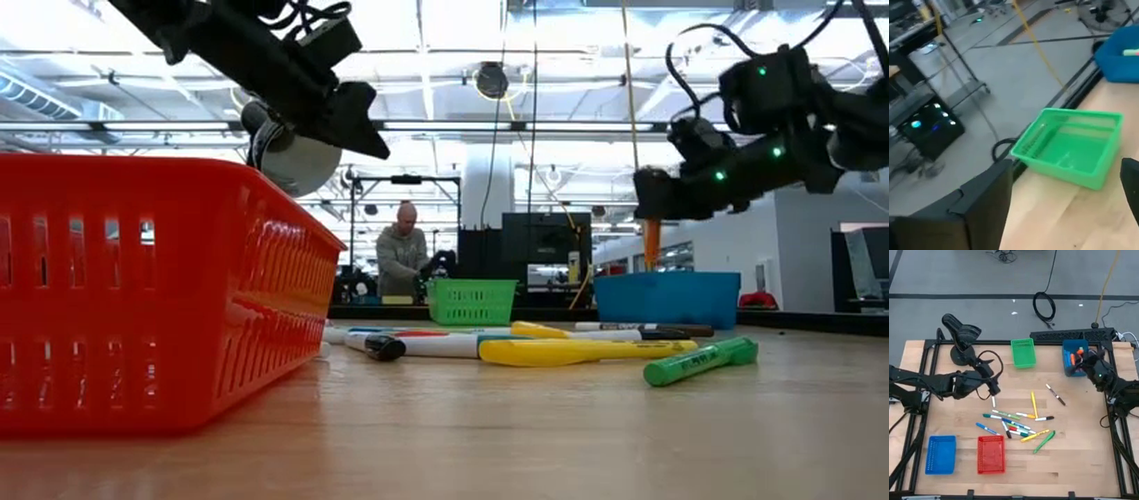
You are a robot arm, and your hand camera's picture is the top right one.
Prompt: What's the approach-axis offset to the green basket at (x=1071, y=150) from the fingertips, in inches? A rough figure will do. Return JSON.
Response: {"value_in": 10}

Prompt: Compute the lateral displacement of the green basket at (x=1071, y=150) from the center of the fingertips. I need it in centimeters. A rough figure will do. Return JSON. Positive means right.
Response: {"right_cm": 4}

